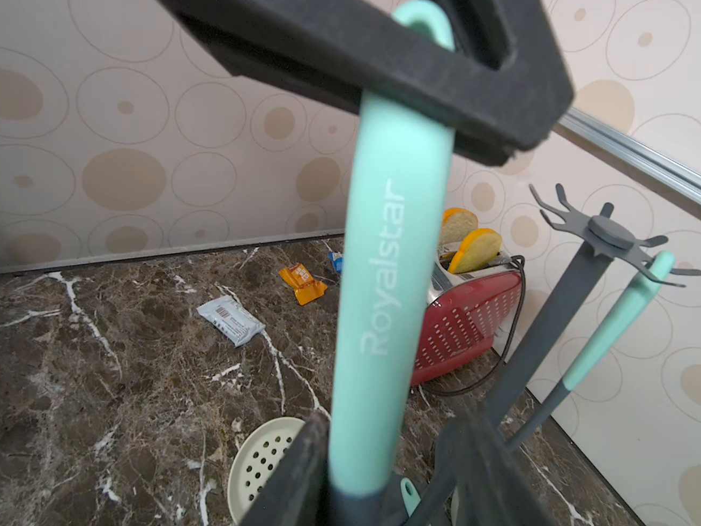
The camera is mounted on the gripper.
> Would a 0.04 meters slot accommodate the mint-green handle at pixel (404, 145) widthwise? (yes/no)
Yes
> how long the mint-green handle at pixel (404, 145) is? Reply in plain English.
Somewhere around 0.076 meters.
